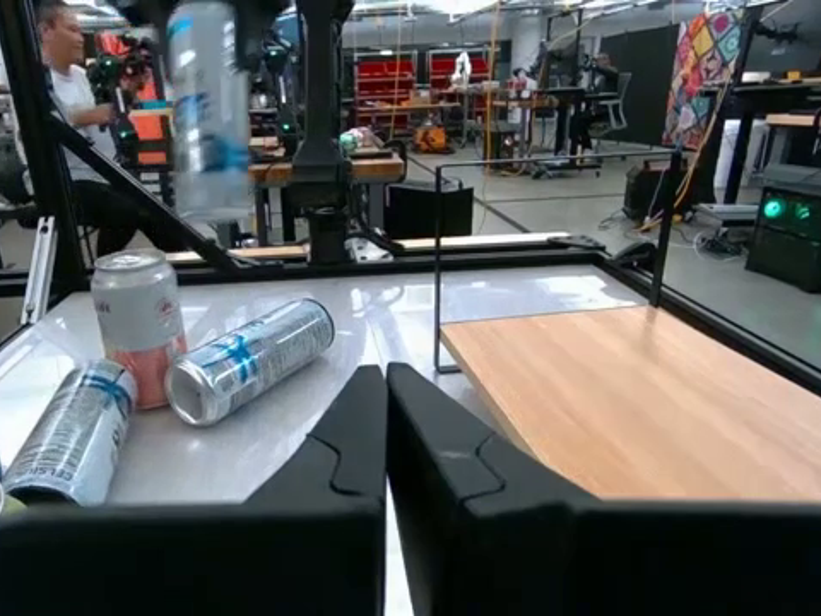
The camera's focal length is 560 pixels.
<question>The silver can at column 62, row 469: offset from the fingertips, in the hand frame?</question>
<answer>left 15.8cm, down 13.4cm, forward 15.8cm</answer>
